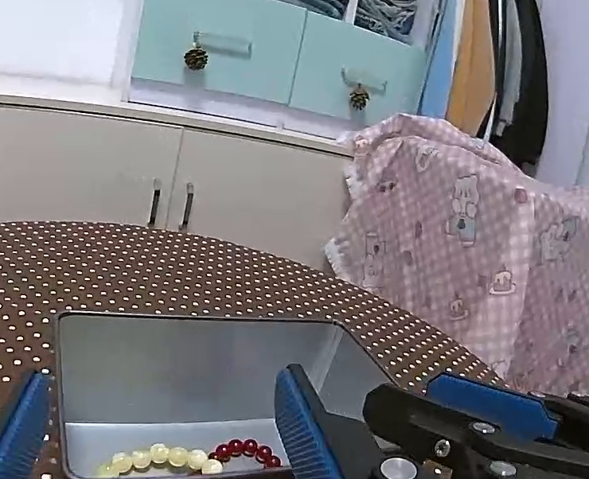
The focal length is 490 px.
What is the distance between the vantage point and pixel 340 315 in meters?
0.419

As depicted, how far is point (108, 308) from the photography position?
322 mm

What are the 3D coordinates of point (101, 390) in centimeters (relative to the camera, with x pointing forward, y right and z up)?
(20.5, -8.6, -7.0)

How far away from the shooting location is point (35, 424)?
0.089 metres

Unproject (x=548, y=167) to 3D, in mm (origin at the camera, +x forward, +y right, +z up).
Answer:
(1390, 816, 221)

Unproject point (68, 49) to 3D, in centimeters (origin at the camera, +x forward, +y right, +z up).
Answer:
(117.2, -58.9, 53.2)

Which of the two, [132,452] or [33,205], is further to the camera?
[33,205]

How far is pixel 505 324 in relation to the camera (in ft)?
2.581

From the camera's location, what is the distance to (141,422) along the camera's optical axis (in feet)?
0.733

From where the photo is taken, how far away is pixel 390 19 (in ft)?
3.980

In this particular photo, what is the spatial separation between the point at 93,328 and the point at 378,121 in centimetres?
112.8

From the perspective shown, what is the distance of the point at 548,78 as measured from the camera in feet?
4.422

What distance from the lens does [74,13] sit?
1142mm

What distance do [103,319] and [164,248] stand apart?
258mm

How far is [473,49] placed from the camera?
1.185 metres

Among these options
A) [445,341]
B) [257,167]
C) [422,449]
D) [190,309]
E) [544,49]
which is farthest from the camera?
[544,49]

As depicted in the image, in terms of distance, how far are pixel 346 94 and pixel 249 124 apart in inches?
10.96

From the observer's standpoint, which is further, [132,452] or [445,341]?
[445,341]

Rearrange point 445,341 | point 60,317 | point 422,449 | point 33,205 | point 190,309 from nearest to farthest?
point 422,449 < point 60,317 < point 190,309 < point 445,341 < point 33,205

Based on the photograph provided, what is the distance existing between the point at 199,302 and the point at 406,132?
89.4 centimetres

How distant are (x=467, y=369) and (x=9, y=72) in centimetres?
130.0

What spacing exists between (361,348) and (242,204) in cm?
84.3

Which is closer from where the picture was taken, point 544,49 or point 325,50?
point 325,50
